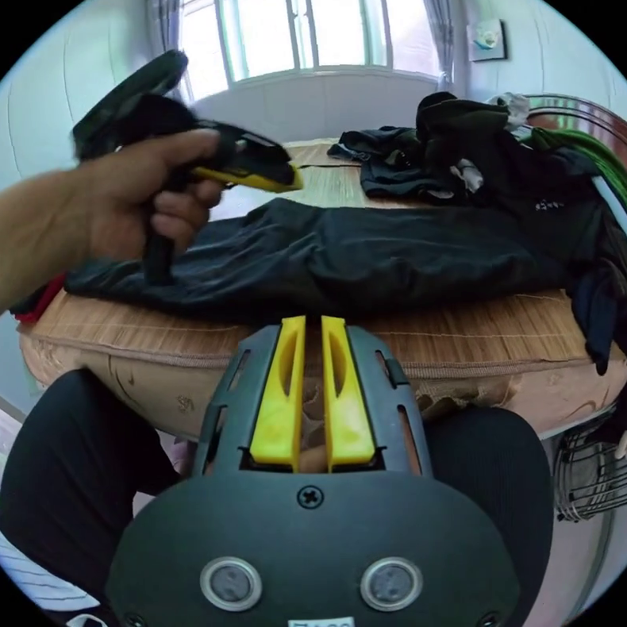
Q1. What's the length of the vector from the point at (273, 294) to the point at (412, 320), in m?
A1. Roughly 0.180 metres

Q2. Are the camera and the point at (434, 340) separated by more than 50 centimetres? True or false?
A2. False

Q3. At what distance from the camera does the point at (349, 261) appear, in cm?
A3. Roughly 28.1 centimetres

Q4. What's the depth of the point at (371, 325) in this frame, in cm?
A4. Roughly 27.6 centimetres

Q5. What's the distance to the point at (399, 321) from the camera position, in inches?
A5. Roughly 10.9 inches

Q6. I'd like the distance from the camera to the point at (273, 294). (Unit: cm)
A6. Roughly 25.7 centimetres

